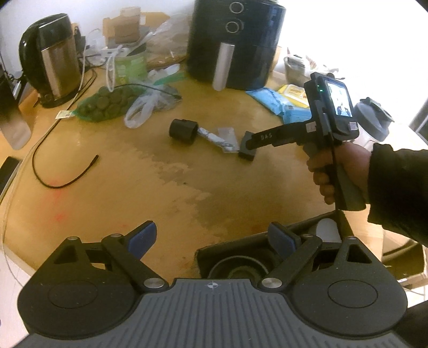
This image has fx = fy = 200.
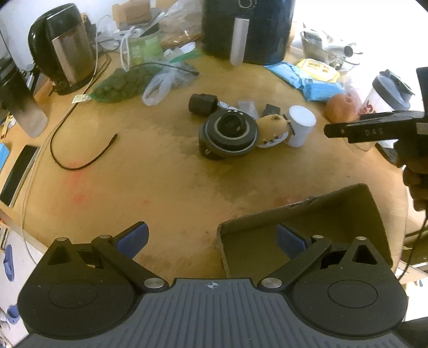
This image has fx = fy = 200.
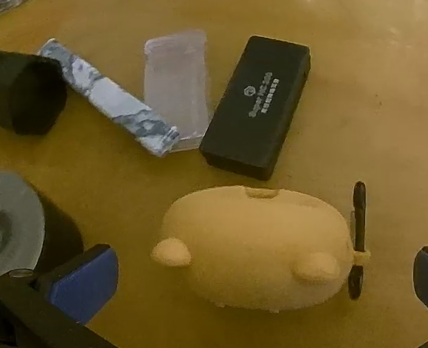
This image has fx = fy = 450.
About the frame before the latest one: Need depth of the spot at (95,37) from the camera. From where the picture was taken, the spot at (95,37) is about 48.8 cm away.
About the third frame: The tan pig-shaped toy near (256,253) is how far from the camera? The tan pig-shaped toy near (256,253) appears at a camera distance of 13.9 cm.
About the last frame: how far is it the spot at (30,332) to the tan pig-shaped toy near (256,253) Taking depth into account, the spot at (30,332) and the tan pig-shaped toy near (256,253) are 8.3 cm apart.
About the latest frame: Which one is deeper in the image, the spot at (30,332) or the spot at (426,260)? Of the spot at (426,260) and the spot at (30,332), the one sitting further away is the spot at (426,260).
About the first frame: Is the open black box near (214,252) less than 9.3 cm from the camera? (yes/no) No
